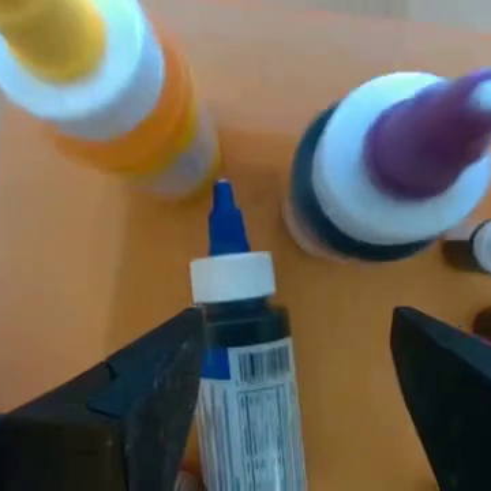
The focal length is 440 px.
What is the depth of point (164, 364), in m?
0.075
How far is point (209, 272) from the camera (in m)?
0.136
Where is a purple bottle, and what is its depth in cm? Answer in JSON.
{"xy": [393, 168], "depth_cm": 6.8}
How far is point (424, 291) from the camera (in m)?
0.164
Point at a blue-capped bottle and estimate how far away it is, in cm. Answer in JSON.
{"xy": [250, 441], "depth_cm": 13.2}
